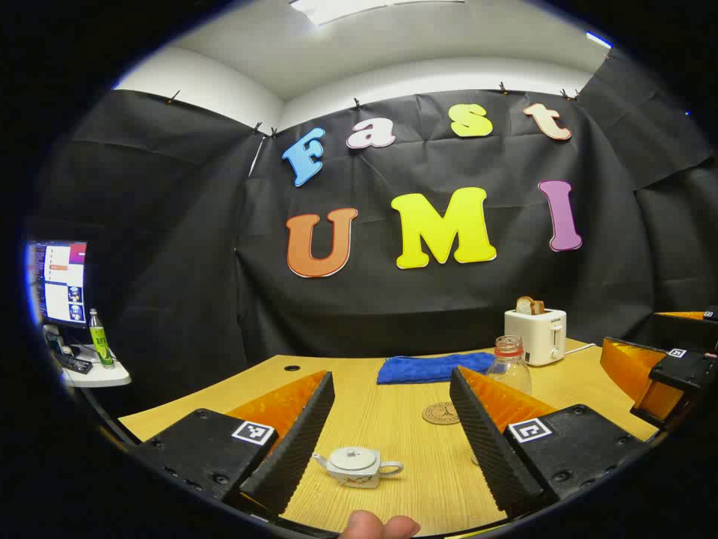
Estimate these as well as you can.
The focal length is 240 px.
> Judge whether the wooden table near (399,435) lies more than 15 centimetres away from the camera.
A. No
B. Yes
B. Yes
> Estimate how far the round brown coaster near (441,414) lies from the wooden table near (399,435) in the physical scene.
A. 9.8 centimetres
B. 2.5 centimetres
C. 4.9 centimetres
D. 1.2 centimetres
A. 9.8 centimetres
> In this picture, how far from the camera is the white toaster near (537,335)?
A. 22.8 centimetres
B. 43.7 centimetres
B. 43.7 centimetres
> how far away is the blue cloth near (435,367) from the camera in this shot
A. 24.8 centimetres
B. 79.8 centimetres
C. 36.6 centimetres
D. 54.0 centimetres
D. 54.0 centimetres
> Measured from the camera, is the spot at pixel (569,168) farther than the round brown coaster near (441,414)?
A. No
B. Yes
B. Yes
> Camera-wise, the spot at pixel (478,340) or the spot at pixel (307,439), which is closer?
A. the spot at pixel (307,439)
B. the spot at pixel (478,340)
A. the spot at pixel (307,439)
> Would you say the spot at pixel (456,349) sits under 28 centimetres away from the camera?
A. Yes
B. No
B. No
